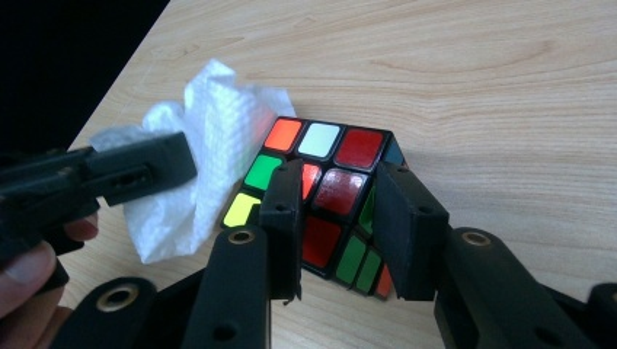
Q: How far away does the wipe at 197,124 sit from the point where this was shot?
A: The depth is 13.7 centimeters.
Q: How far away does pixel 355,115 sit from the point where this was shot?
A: The depth is 19.8 centimeters.
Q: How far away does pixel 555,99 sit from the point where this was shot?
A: The depth is 14.5 centimeters.
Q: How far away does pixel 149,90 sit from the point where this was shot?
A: The depth is 36.9 centimeters.
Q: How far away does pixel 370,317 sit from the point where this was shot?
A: The depth is 13.8 centimeters.
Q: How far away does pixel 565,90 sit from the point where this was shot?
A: The depth is 14.4 centimeters.
